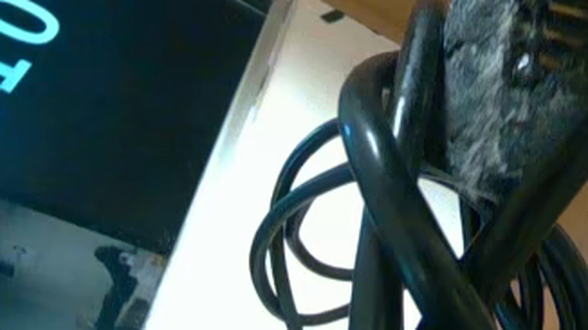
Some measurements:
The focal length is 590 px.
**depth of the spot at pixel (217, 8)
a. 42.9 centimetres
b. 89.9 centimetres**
b

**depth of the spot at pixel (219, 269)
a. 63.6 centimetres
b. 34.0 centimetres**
a

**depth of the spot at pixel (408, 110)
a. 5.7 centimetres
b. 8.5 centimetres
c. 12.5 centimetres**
b

